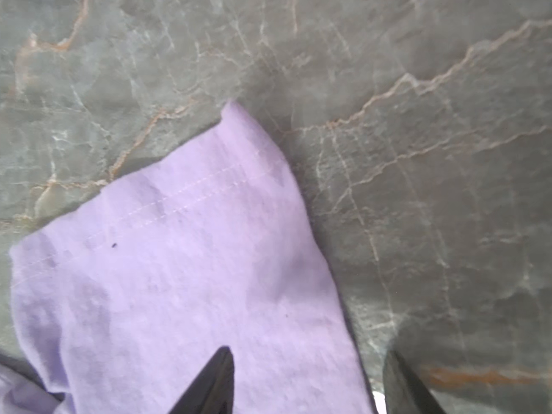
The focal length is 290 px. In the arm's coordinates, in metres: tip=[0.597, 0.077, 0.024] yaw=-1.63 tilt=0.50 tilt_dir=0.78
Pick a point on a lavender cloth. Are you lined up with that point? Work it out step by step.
Lavender cloth: pixel (185, 265)
Spot straight below the gripper: (315, 353)
Error right in the picture ≈ -0.059 m
Error up in the picture ≈ 0.022 m
Picture right, in the arm's axes = (cos(yaw), sin(yaw)) = (cos(-1.63), sin(-1.63)) = (-0.059, -0.998)
Picture up, in the arm's axes = (-sin(yaw), cos(yaw)) = (0.998, -0.059)
Move = error right × picture right + error up × picture up = -0.059 × (-0.059, -0.998) + 0.022 × (0.998, -0.059) = (0.025, 0.058) m
Target = tip + move = (0.597, 0.077) + (0.025, 0.058) = (0.622, 0.135) m
Length of the move = √(0.025² + 0.058²) = 0.063 m
Lined up (within 0.02 m)? 0.063 ≥ 0.02, so no
